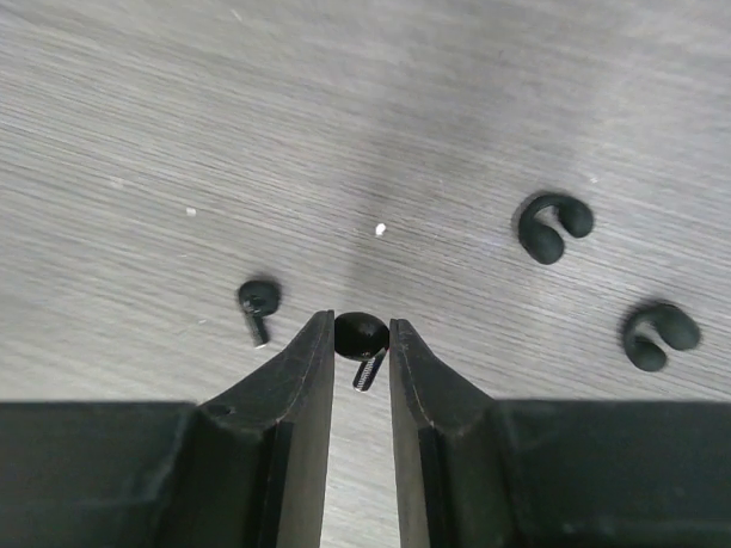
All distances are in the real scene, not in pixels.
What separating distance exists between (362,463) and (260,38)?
187 mm

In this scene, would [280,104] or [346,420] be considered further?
[346,420]

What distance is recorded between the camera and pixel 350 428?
8.45 inches

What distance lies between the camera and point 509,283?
18.6cm

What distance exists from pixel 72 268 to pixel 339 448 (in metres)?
0.148

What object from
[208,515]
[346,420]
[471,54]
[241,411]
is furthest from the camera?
[346,420]

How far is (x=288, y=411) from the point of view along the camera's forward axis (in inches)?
3.02

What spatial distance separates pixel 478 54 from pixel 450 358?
119 millimetres

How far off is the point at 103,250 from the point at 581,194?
0.659 feet

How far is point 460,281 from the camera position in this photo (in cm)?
18.8

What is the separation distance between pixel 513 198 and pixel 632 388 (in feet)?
0.309

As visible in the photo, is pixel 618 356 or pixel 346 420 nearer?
pixel 618 356

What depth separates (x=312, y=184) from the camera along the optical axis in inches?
7.33

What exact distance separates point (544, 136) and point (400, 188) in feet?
0.182

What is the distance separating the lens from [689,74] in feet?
0.515

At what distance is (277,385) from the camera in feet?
0.294

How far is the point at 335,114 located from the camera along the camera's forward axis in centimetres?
17.7

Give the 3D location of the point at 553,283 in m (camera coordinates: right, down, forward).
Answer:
(0.074, 0.004, 0.183)

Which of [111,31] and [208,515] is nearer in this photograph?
[208,515]

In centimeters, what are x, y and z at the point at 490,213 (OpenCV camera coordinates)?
(4.8, -2.3, 17.9)

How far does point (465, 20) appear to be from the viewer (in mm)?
162

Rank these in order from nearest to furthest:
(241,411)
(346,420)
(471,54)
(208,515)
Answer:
(208,515) → (241,411) → (471,54) → (346,420)

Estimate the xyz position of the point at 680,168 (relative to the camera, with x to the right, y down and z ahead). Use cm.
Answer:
(11.3, -3.8, 16.5)
